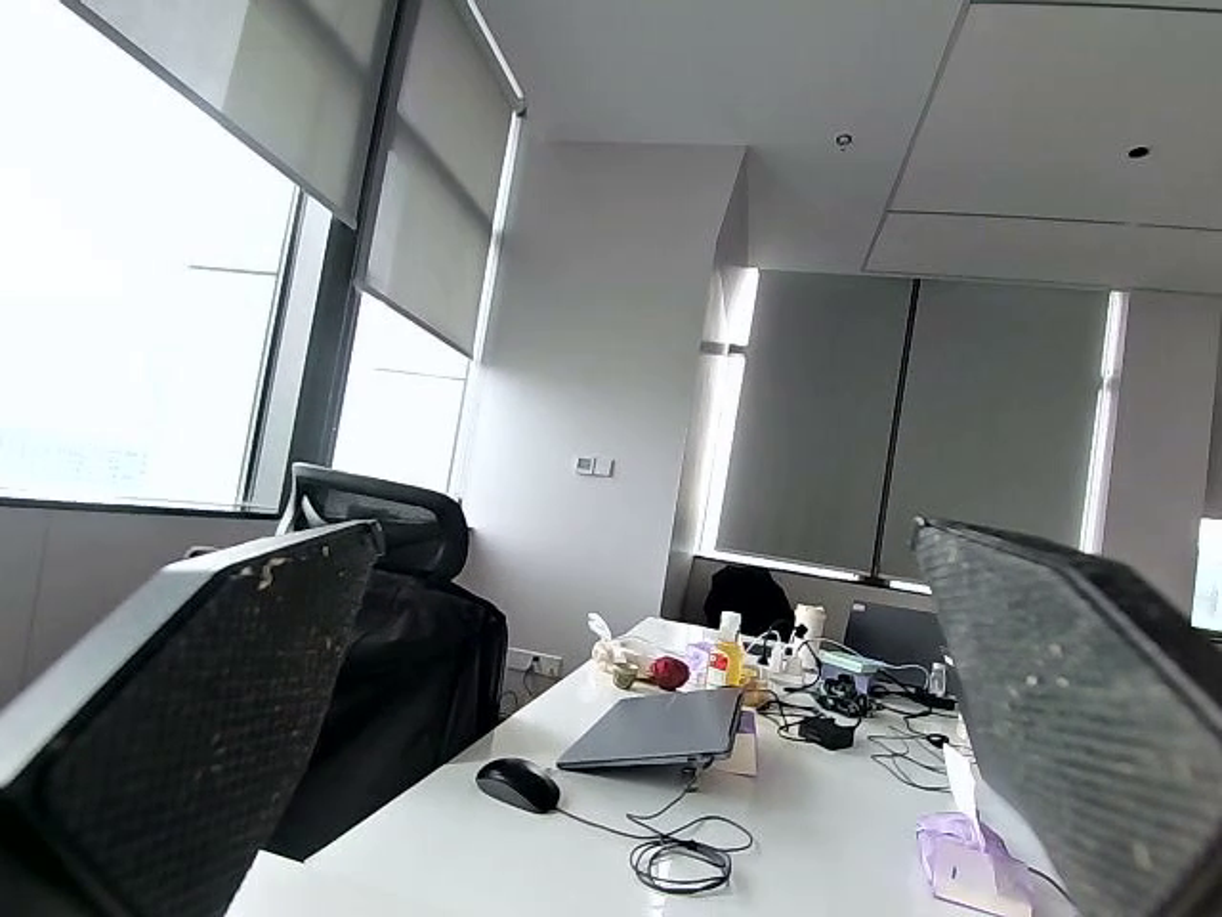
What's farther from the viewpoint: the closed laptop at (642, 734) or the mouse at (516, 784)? The closed laptop, I'd say.
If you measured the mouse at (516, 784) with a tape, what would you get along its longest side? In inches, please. Maybe 4.0in.
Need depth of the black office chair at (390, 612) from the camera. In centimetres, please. Around 75.7cm.
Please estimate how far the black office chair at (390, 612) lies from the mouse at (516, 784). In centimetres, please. Somewhere around 27.0cm.
